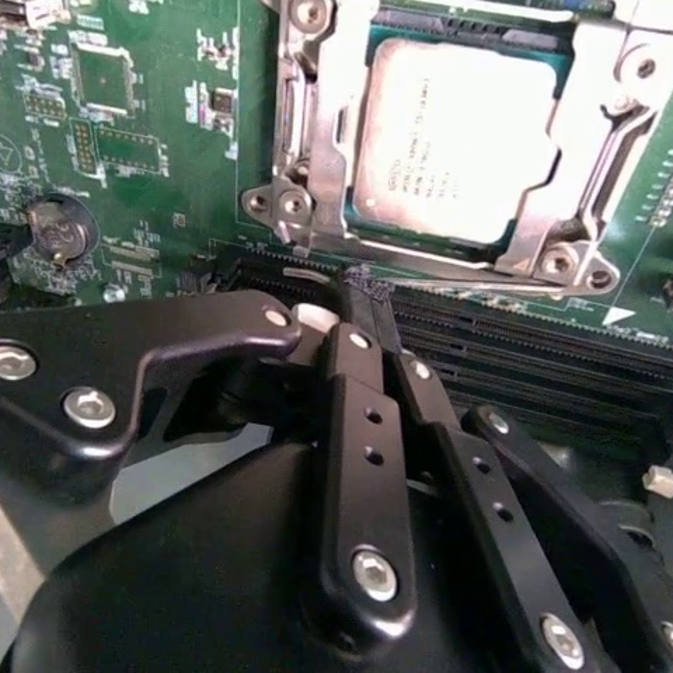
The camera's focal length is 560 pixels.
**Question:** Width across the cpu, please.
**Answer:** around 4.4 cm

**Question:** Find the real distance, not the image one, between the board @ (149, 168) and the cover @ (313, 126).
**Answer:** around 5.5 cm

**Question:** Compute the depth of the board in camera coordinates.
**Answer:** around 16.1 cm

